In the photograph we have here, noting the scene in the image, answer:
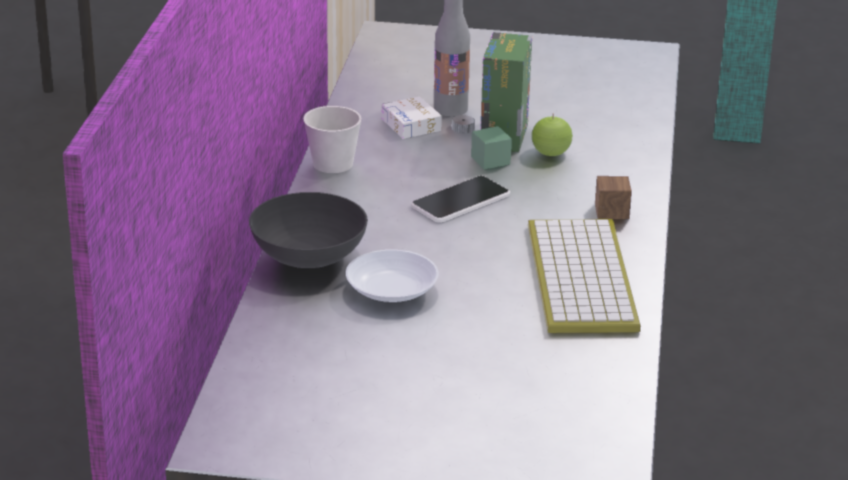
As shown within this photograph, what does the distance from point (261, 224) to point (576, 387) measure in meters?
0.576

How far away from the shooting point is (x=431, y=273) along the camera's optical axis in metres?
2.665

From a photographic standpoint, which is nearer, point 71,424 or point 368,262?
point 368,262

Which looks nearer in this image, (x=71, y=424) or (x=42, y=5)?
(x=71, y=424)

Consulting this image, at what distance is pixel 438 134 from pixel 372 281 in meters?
0.494

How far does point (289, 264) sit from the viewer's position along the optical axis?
2680 mm

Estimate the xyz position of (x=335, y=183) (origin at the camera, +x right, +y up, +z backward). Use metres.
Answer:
(-0.140, 0.090, -2.938)

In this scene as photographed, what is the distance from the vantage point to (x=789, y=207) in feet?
14.200

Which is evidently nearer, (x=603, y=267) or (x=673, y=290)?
(x=603, y=267)

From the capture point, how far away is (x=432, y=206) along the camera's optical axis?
2.860m

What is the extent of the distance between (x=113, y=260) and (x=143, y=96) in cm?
21.6

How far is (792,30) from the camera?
523.2 centimetres

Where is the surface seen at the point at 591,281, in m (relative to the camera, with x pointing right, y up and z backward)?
(0.240, -0.060, -2.656)

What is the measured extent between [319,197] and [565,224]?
1.227ft

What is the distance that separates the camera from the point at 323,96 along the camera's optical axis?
3556mm

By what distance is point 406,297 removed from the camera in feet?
8.523

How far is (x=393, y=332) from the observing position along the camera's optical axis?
2.562 m
